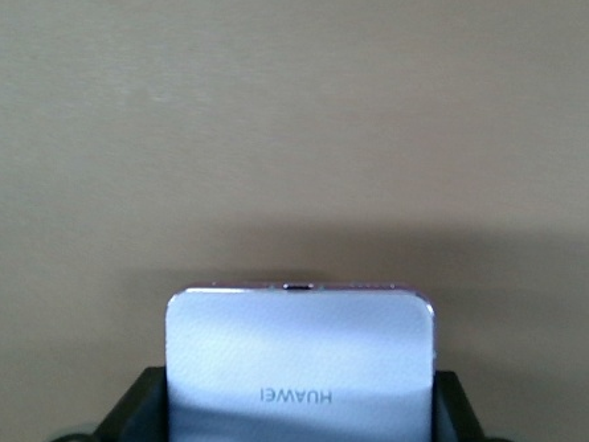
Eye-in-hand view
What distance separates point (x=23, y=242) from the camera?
~7.4 inches
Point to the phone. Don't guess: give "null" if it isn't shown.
(x=298, y=392)
